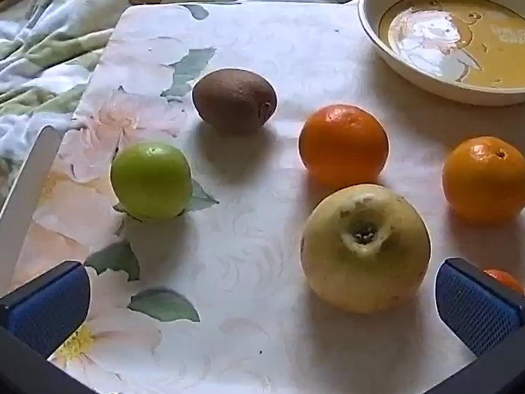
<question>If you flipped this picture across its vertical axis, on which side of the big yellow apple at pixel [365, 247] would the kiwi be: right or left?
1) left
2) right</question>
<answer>2) right</answer>
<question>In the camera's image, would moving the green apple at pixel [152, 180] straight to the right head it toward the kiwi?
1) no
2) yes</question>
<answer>2) yes</answer>
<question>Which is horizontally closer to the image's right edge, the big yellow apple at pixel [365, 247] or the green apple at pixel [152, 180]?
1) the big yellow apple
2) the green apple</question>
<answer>1) the big yellow apple</answer>
